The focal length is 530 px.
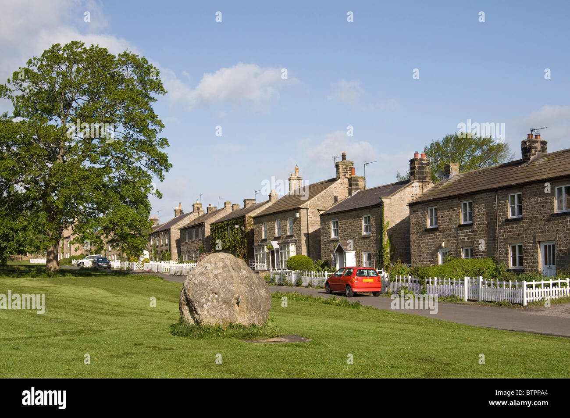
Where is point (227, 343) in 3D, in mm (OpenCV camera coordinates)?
(-1215, 2859, 11305)

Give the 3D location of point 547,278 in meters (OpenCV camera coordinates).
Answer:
(12.15, 3.22, 24.61)

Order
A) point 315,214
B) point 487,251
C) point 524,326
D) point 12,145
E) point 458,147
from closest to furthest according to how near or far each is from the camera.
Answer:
point 524,326 < point 487,251 < point 12,145 < point 315,214 < point 458,147

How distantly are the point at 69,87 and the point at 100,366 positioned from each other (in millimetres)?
33262

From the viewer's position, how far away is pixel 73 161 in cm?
3547

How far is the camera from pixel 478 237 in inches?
1189

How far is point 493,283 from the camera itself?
2442 centimetres

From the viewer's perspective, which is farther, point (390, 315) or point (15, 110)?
point (15, 110)

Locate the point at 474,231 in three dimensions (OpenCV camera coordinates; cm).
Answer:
(1084, 130, 3044)

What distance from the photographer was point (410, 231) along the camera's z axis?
3591cm

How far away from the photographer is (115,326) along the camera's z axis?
14.2 metres

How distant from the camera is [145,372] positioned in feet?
27.6

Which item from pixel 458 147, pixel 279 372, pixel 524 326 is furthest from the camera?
pixel 458 147

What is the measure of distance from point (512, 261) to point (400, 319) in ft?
42.5

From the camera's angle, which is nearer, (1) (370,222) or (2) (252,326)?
(2) (252,326)

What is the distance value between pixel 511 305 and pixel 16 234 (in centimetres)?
3013

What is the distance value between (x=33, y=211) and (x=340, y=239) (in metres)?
22.0

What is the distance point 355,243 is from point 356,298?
40.8 ft

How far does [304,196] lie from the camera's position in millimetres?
48188

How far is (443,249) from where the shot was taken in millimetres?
32906

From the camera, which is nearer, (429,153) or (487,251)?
(487,251)

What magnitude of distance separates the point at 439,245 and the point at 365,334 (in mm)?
20685
